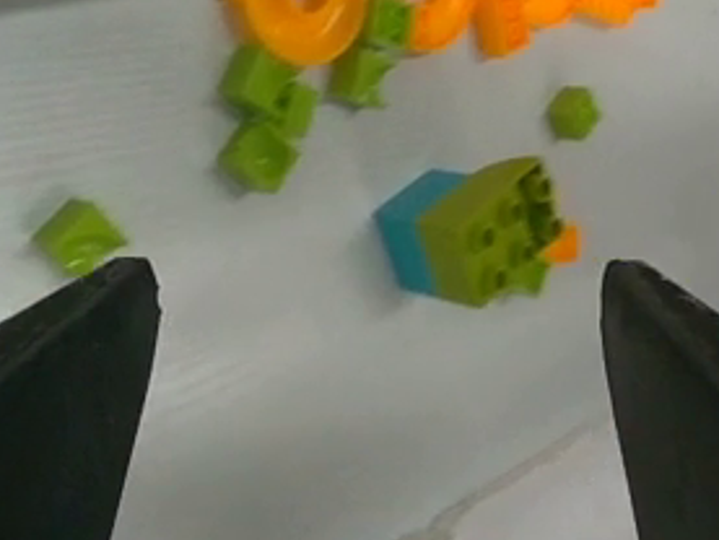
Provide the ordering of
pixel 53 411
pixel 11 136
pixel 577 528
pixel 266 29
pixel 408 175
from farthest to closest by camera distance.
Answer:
1. pixel 577 528
2. pixel 408 175
3. pixel 266 29
4. pixel 11 136
5. pixel 53 411

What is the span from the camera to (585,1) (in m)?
0.390

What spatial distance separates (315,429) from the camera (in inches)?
13.40

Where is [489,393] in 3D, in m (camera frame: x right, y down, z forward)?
(0.051, 0.048, 0.401)

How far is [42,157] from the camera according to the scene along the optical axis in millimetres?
261

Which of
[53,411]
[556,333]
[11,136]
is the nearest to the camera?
[53,411]

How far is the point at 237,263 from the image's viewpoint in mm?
307

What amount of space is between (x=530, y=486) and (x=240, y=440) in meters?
0.155

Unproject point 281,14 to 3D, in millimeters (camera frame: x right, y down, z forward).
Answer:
(-23, -75, 293)

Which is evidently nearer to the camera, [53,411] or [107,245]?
[53,411]

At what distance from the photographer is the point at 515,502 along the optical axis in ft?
1.376

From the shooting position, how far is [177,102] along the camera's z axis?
284mm

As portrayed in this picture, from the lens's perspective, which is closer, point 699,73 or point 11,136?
point 11,136

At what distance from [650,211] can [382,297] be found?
173 mm

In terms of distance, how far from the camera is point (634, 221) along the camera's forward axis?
0.456 meters

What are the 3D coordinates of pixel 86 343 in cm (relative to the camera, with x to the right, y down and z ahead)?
(-3.2, 0.8, 12.2)

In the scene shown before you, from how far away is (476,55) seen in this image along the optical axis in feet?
1.195

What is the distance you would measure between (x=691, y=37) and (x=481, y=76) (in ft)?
0.510

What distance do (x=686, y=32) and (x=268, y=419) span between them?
27.7 centimetres

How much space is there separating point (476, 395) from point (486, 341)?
0.021 metres

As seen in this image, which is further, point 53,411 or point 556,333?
point 556,333

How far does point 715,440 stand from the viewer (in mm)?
97

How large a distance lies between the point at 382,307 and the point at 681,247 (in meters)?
0.203
